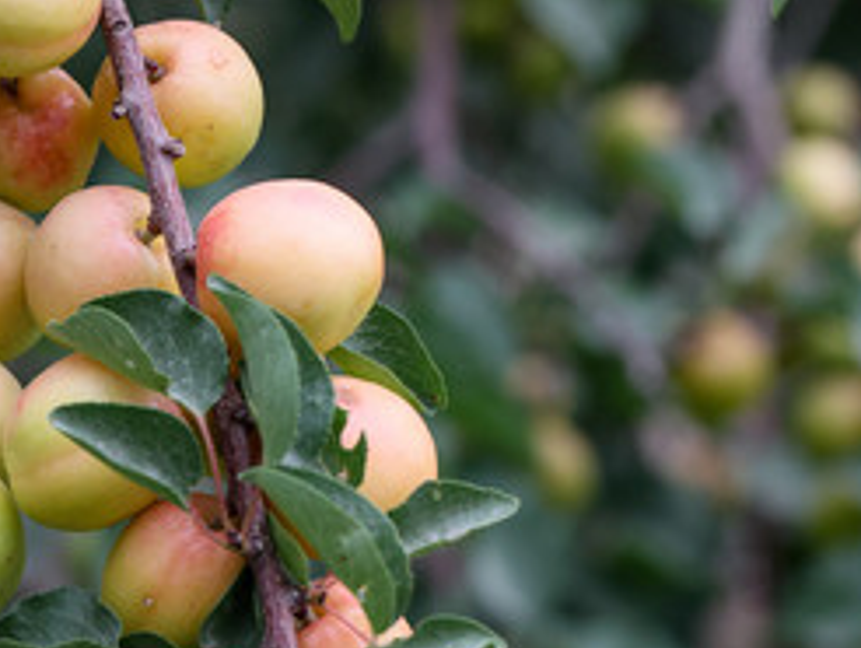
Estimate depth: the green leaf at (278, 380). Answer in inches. I'd say 21.4 inches.
